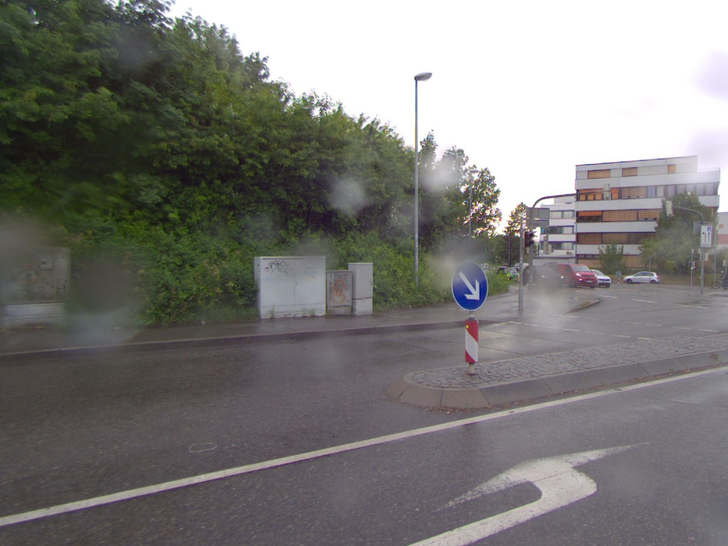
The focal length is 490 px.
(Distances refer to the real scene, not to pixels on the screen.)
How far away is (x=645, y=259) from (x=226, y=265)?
60523mm

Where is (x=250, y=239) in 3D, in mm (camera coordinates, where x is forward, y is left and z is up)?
(15647, 3445, 997)

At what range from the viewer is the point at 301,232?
667 inches

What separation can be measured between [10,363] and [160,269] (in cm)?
482

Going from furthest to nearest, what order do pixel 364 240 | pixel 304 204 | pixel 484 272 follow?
pixel 364 240
pixel 304 204
pixel 484 272

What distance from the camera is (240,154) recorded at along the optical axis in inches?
605

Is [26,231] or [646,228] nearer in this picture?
[26,231]

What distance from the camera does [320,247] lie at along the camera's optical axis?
53.6 ft

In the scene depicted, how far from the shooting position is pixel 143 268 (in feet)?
40.5

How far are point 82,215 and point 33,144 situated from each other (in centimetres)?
222

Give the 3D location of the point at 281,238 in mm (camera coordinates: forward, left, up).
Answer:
(16678, 2687, 1111)

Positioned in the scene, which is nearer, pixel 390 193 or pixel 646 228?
pixel 390 193

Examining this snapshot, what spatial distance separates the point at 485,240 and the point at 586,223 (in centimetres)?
7417

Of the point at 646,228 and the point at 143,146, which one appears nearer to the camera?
the point at 143,146

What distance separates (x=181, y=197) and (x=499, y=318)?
1154 centimetres

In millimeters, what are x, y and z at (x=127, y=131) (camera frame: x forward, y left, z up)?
(13614, 6166, 3572)

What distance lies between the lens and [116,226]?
13284 mm

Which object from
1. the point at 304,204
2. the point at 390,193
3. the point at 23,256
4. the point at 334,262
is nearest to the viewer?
the point at 23,256

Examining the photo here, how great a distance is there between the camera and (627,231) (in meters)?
69.1

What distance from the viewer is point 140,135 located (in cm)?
1388

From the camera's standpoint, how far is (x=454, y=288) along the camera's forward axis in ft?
20.3

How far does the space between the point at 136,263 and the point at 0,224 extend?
2.81 metres

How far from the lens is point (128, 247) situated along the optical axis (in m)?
12.2
